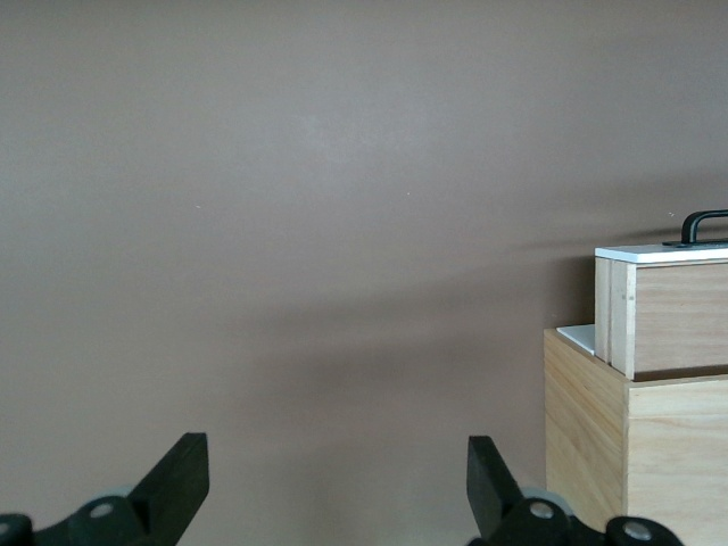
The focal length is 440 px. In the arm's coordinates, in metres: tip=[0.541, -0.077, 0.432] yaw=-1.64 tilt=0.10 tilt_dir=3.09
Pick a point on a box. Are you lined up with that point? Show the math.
Box: at (661, 296)
Going straight down, the gripper lands at: (359, 262)
Gap right in the image ≈ 0.300 m
Gap up in the image ≈ -0.012 m
Image right, in the arm's axes = (cos(yaw), sin(yaw)) = (cos(-1.64), sin(-1.64)) = (-0.069, -0.998)
Image up, in the arm's axes = (-sin(yaw), cos(yaw)) = (0.998, -0.069)
Move = gap right × image right + gap up × image up = 0.300 × (-0.069, -0.998) + (-0.012) × (0.998, -0.069) = (-0.033, -0.299) m
Target = tip + move = (0.541, -0.077) + (-0.033, -0.299) = (0.508, -0.376) m
Length of the move = √((-0.033)² + (-0.299)²) = 0.301 m
Lined up (within 0.02 m)? 0.301 ≥ 0.02, so no
